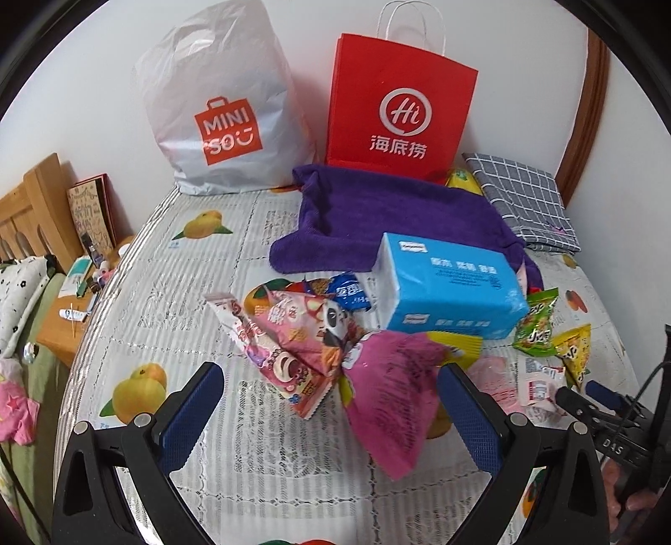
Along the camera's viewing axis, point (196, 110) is 26 cm out.
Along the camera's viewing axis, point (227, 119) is 29 cm out.
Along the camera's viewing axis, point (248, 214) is 34 cm out.
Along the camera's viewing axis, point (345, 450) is 16 cm out.
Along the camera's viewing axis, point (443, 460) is 16 cm out.
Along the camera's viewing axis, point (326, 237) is 26 cm out.
